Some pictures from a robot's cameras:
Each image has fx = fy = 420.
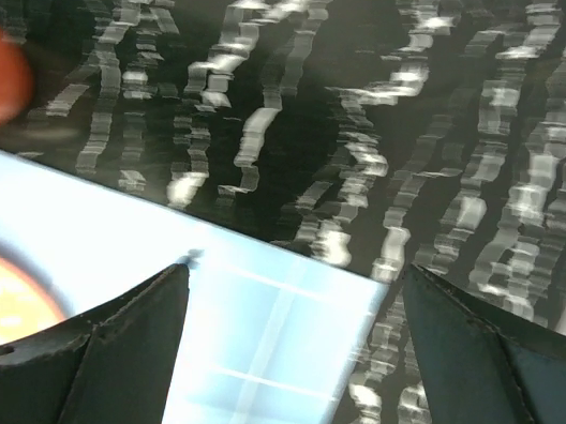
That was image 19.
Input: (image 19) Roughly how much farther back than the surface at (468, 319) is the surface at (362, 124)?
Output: The surface at (362, 124) is more remote from the camera than the surface at (468, 319) by 24.2 cm.
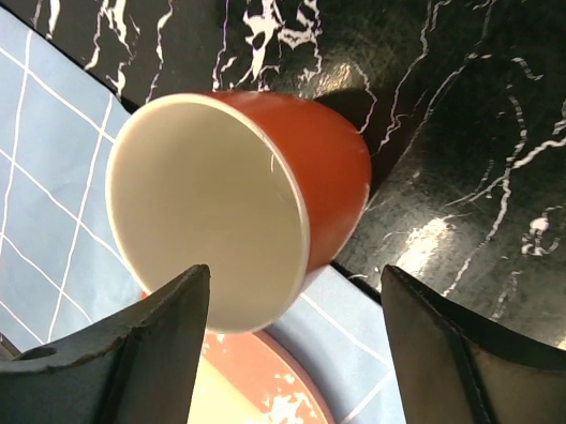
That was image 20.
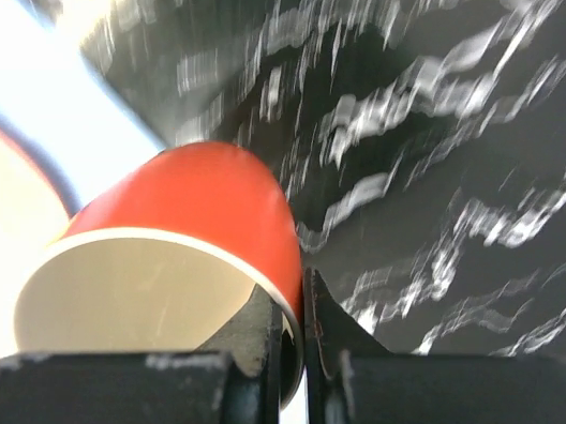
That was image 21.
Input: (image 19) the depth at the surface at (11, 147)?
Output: The surface at (11, 147) has a depth from the camera of 29.5 cm.
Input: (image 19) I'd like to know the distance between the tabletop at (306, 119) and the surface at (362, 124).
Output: Measured in 3D, the distance from the tabletop at (306, 119) to the surface at (362, 124) is 4.6 cm.
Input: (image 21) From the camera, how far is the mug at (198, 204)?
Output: The depth of the mug at (198, 204) is 11.5 cm.
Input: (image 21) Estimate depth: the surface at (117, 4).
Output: Seen from the camera, the surface at (117, 4) lies at a depth of 25.5 cm.
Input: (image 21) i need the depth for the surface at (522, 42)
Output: From the lens, the surface at (522, 42) is about 26.3 cm away.
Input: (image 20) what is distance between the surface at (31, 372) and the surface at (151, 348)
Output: The distance of the surface at (31, 372) from the surface at (151, 348) is about 3.7 cm.
